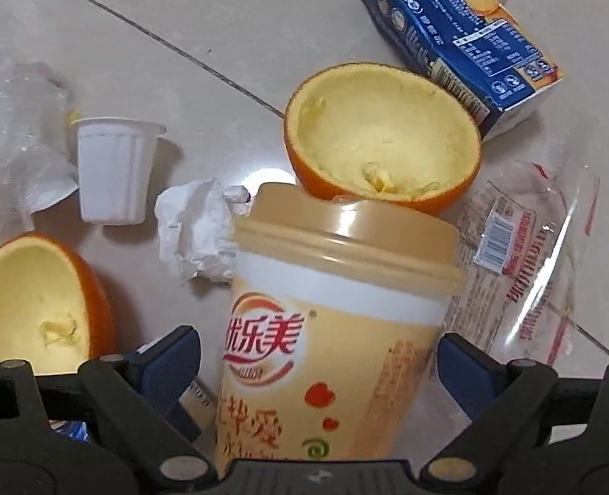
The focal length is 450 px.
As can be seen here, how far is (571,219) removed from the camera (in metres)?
0.19

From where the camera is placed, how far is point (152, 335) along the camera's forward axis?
0.628 ft

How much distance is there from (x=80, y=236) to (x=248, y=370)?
13.3 cm

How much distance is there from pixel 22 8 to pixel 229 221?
0.22 m

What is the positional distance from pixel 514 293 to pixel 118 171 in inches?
6.92

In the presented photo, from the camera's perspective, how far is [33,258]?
158mm

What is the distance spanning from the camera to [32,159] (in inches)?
6.24

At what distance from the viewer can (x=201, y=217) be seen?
0.17 m

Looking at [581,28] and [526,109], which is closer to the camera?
[526,109]

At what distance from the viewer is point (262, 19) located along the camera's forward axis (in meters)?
0.21

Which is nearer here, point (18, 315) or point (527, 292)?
point (18, 315)

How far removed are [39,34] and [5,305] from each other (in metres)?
0.17

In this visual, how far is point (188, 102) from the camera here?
0.672 feet

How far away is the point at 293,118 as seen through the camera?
15.6cm

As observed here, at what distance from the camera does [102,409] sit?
73 mm

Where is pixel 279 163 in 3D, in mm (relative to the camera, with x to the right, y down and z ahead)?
(-11, -37, 198)

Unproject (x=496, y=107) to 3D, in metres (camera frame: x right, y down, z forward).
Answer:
(0.072, -0.053, 0.154)

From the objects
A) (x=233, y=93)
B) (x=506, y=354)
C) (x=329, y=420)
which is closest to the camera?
(x=329, y=420)

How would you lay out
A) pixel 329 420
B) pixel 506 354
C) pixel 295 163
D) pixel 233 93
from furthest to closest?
pixel 233 93, pixel 506 354, pixel 295 163, pixel 329 420

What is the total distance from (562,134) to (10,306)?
26.4cm

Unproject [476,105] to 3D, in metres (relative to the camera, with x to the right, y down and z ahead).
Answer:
(0.067, -0.055, 0.163)

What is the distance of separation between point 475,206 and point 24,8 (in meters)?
0.29

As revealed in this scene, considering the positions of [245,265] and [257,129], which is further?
[257,129]
